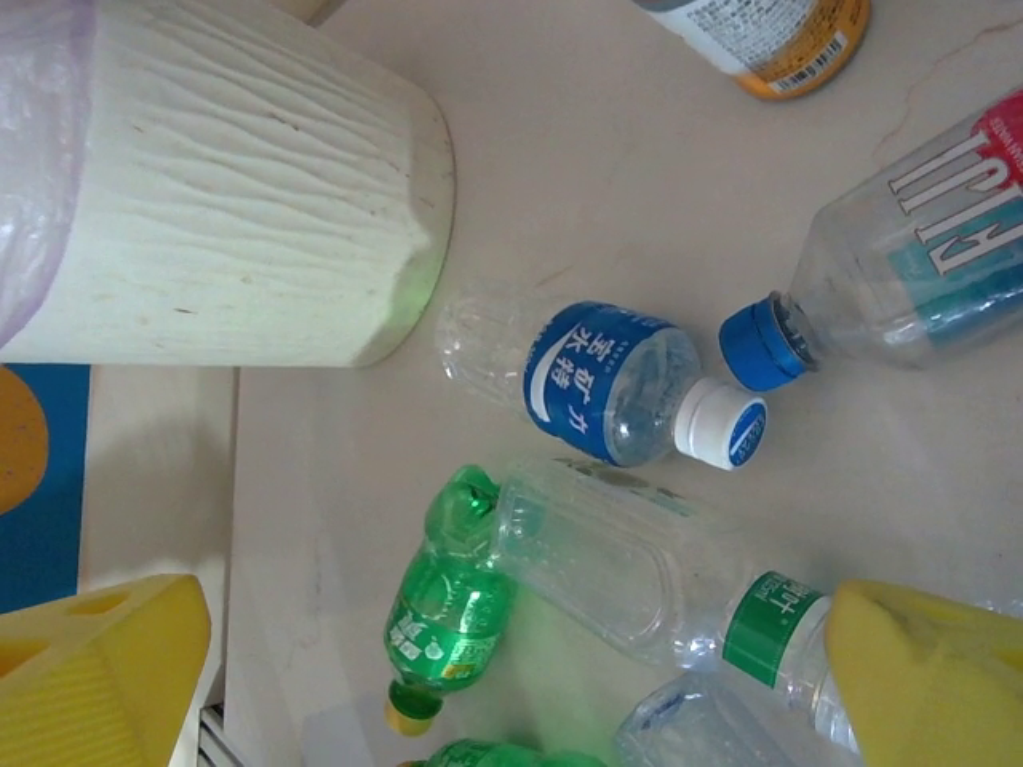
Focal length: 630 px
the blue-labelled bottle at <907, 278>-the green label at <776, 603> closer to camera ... The blue-labelled bottle
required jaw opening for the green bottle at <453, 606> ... 56mm
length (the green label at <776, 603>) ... 34mm
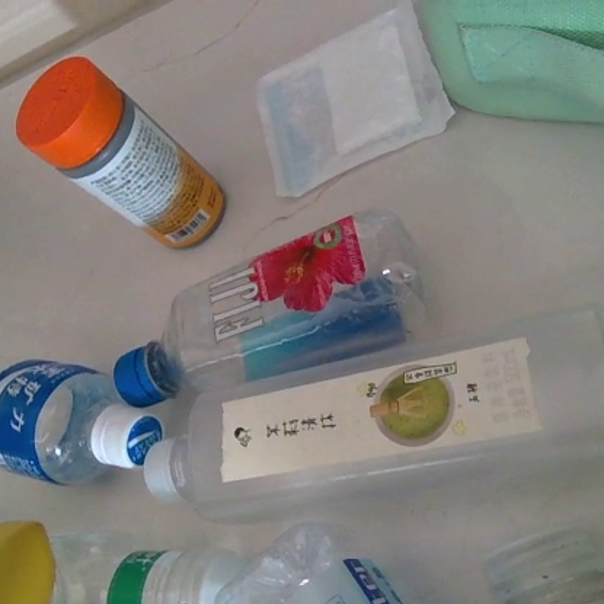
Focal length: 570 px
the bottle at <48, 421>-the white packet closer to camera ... The bottle
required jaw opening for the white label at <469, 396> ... 32mm
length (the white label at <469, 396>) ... 119mm
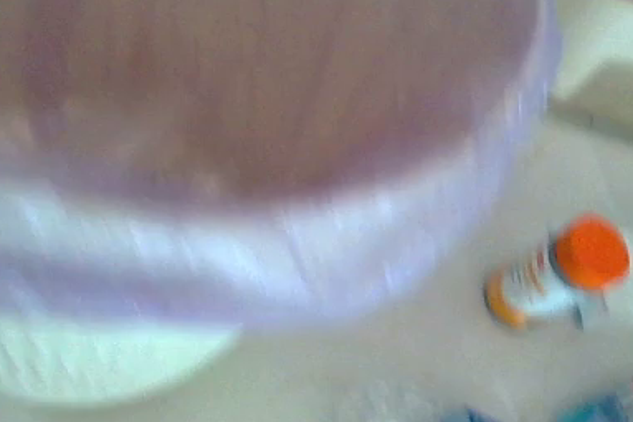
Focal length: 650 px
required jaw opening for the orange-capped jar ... 49mm
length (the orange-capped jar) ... 114mm
